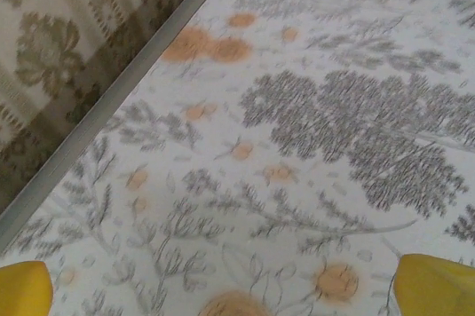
[request] how far forward must the claw go to be level with the sheet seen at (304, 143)
I need it in cm. A rough figure will do.
[reply] Approximately 13 centimeters
[request] how much to nudge the hand left or right for the sheet
I need it in cm. A rough figure will do.
[reply] Right 5 centimeters
